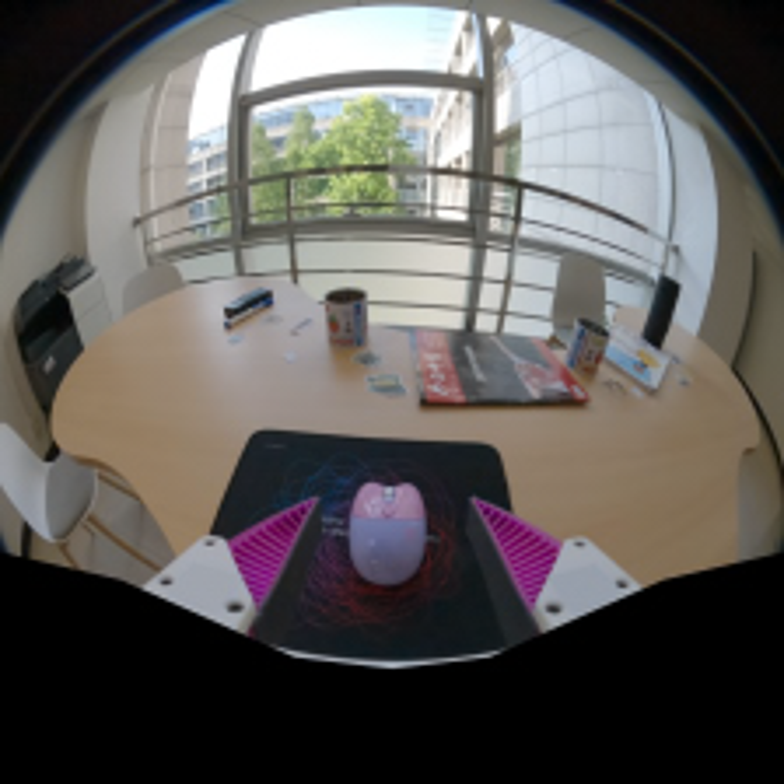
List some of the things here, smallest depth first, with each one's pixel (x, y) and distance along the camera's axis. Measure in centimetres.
1. black mouse pad: [446, 610], 19.9 cm
2. pink computer mouse: [386, 523], 22.6 cm
3. sticker: [379, 383], 44.2 cm
4. mug: [589, 341], 44.4 cm
5. magazine: [453, 369], 46.4 cm
6. mug: [344, 309], 47.4 cm
7. sticker: [365, 358], 49.0 cm
8. magazine: [628, 348], 56.2 cm
9. white chair: [579, 292], 124.1 cm

